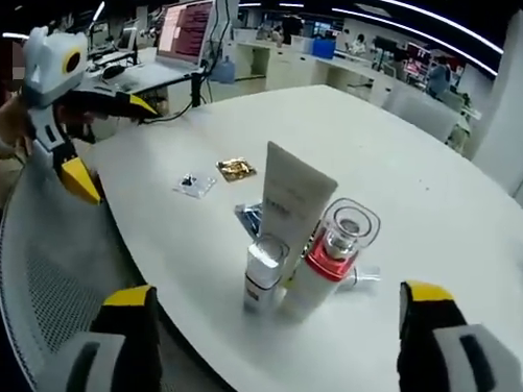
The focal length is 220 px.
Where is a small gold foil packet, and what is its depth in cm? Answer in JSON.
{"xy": [237, 169], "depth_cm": 43.0}
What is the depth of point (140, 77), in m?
0.500
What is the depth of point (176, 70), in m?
0.548
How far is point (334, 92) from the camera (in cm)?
104.0
